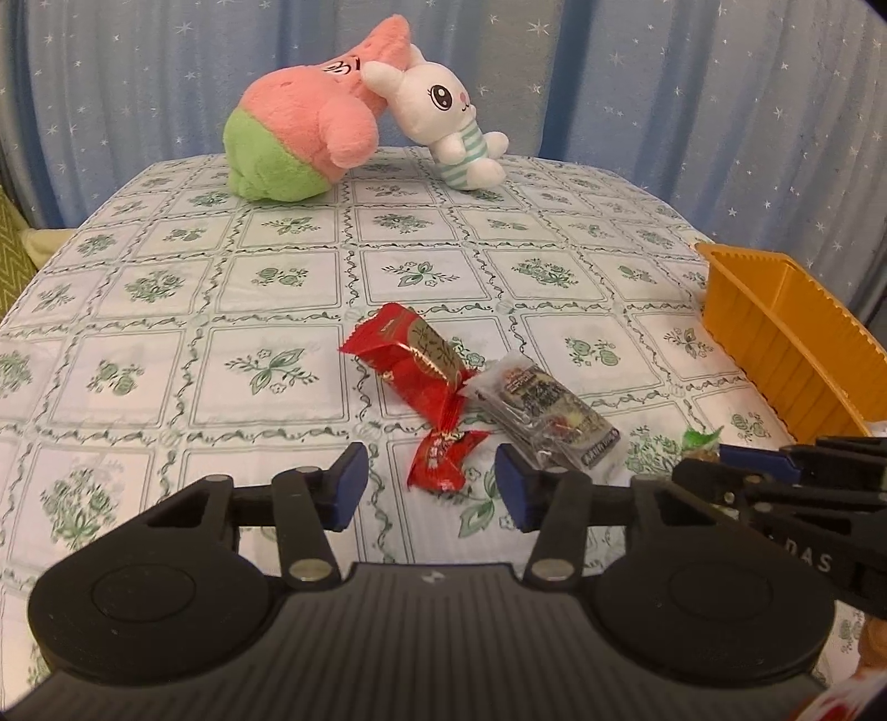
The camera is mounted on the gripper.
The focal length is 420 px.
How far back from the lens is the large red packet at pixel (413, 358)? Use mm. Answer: 189 mm
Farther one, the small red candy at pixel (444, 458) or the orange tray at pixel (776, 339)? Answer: The orange tray
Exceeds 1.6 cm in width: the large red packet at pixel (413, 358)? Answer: Yes
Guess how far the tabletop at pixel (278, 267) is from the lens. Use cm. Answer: 28.1 cm
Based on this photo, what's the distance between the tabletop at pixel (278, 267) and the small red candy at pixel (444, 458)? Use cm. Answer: 19.2 cm
